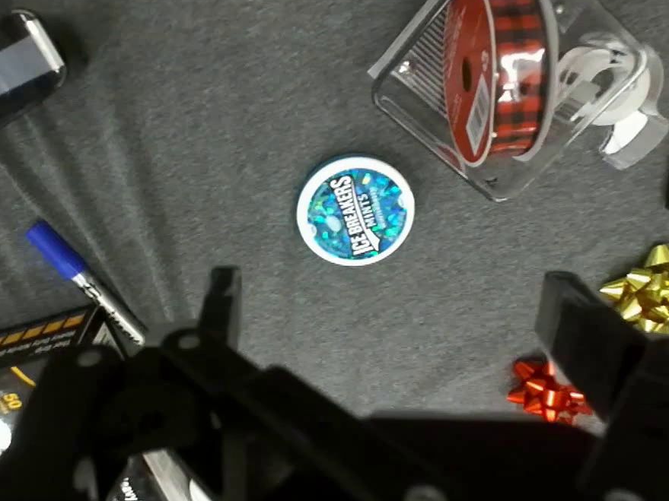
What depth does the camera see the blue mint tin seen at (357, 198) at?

36.9 cm

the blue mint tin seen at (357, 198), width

7.8 cm

